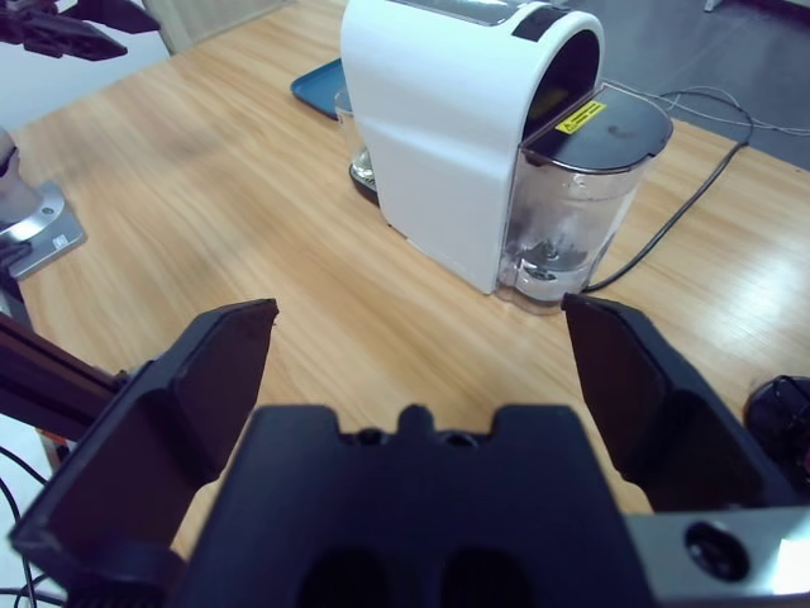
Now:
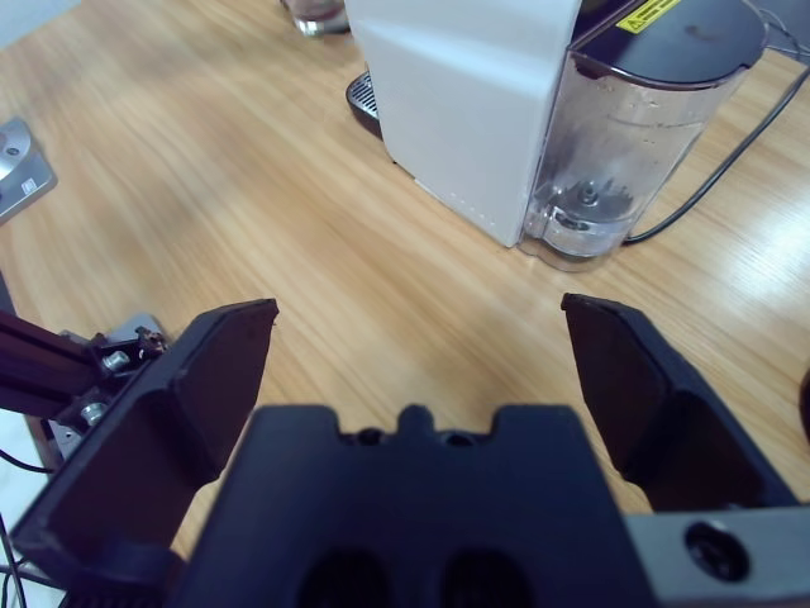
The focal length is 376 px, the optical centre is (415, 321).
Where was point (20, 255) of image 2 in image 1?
[48, 301]
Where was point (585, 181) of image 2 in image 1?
[547, 241]
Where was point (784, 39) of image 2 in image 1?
[736, 114]
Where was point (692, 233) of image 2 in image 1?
[642, 283]
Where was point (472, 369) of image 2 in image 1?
[458, 398]
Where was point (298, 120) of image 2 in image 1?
[306, 191]
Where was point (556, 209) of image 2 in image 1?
[523, 262]
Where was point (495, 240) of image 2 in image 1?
[476, 288]
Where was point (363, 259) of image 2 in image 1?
[362, 305]
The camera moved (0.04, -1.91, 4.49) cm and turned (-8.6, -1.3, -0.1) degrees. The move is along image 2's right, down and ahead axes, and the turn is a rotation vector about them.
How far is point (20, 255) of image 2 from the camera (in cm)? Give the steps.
Match in image 1: (48, 301)
Lens distortion: too large to triangulate
Depth ≈ 39.2 cm
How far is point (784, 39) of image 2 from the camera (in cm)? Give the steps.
Match in image 1: (736, 114)
Lens distortion: too large to triangulate
Depth ≈ 149.3 cm
